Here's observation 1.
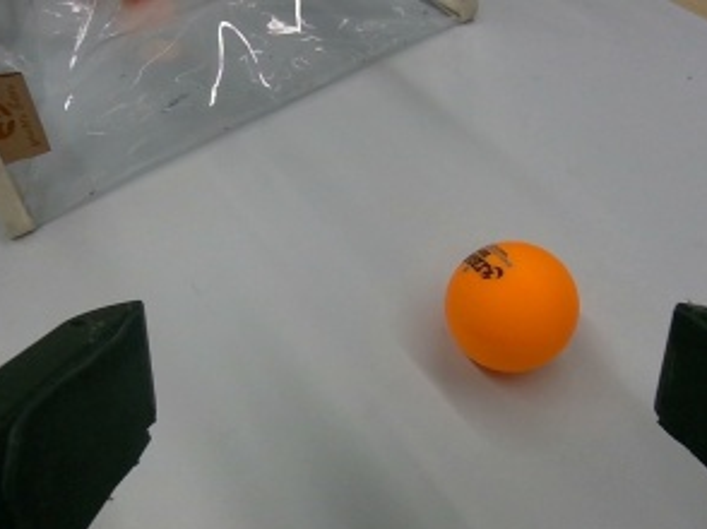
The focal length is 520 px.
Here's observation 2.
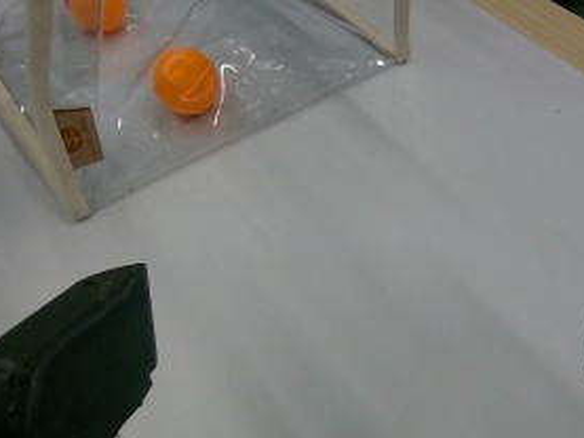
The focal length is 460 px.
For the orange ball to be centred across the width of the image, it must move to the right.
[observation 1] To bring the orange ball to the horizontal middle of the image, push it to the left.
